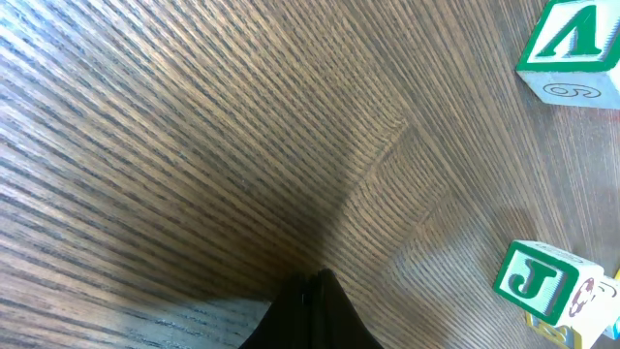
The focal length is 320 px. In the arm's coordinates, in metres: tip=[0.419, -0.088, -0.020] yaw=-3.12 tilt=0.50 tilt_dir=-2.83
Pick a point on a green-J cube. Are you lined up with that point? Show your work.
Green-J cube: pixel (547, 280)
Spot straight below the gripper: (304, 280)
Gap right in the image ≈ 0.116 m
Gap up in the image ≈ -0.028 m
Image right, in the arm's axes = (cos(yaw), sin(yaw)) = (cos(-3.12), sin(-3.12)) = (-1.000, -0.022)
Image up, in the arm's axes = (-sin(yaw), cos(yaw)) = (0.022, -1.000)
Move = gap right × image right + gap up × image up = 0.116 × (-1.000, -0.022) + (-0.028) × (0.022, -1.000) = (-0.117, 0.025) m
New position = tip + move = (0.419, -0.088) + (-0.117, 0.025) = (0.302, -0.063) m
Distance to move = √((-0.117)² + 0.025²) = 0.120 m
Lined up (within 0.02 m)? 0.120 ≥ 0.02, so no
